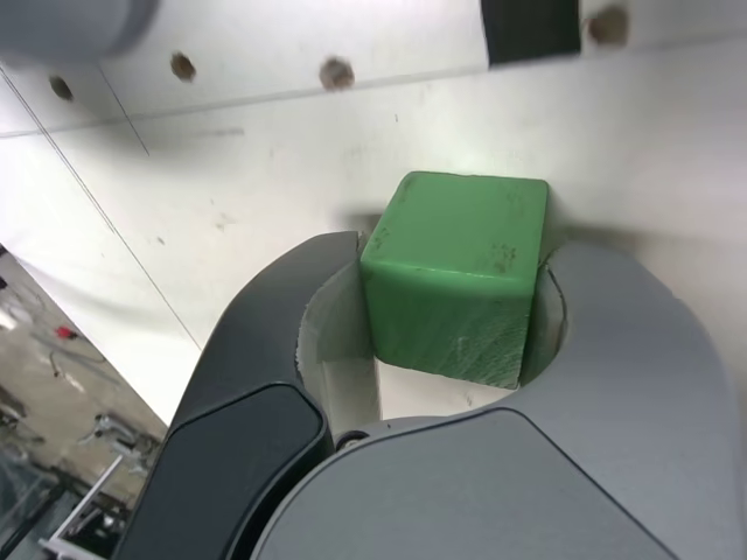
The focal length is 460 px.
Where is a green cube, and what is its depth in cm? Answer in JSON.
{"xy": [461, 267], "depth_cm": 10.0}
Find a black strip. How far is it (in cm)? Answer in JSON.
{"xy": [530, 29], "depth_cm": 10.0}
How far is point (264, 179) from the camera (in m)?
0.158
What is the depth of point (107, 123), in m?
0.166
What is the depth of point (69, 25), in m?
0.128
